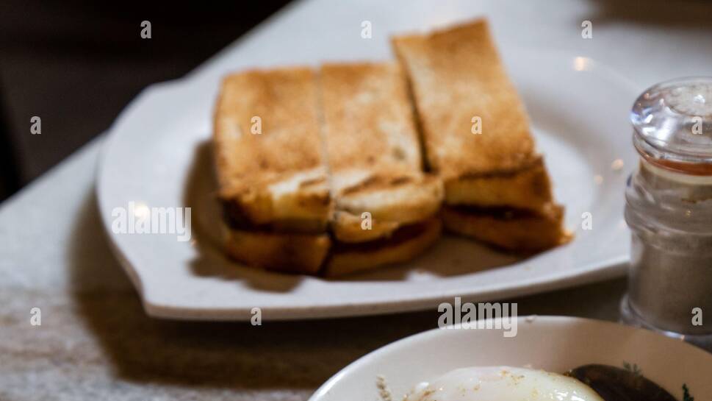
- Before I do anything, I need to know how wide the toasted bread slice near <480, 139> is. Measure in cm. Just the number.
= 4.6
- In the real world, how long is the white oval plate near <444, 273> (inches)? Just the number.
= 8.5
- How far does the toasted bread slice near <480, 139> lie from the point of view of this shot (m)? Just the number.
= 0.632
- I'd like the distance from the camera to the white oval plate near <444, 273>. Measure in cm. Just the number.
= 58.5
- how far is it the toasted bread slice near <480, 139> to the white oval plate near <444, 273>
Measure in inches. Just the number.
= 3.0
